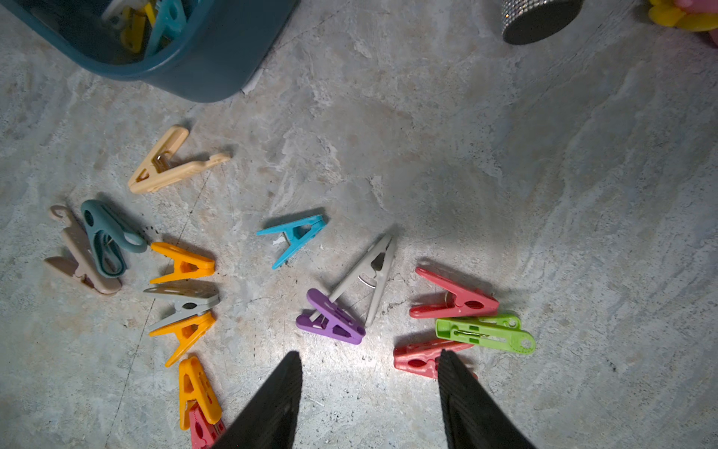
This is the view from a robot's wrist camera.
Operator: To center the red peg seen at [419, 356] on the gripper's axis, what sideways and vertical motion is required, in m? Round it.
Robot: 0.04 meters right and 0.06 meters down
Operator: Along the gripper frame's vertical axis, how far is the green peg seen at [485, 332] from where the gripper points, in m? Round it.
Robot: 0.04 meters down
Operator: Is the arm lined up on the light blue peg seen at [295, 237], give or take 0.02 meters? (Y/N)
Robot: N
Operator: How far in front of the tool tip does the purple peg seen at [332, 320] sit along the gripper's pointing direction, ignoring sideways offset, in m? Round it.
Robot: 0.06 meters
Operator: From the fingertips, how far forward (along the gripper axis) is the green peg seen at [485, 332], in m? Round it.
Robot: 0.05 meters
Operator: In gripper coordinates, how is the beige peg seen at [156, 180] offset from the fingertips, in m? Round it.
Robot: 0.15 meters left, 0.03 meters up and 0.11 meters forward
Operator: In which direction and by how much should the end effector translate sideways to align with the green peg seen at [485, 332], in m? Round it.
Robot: 0.08 meters right
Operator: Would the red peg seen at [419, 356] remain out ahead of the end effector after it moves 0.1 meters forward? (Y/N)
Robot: N
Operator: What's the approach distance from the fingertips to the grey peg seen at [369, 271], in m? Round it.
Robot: 0.07 meters
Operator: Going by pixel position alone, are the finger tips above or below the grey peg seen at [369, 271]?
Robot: below
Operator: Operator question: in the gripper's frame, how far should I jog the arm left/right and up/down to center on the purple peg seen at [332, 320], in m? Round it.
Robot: 0.02 meters left and 0.04 meters down
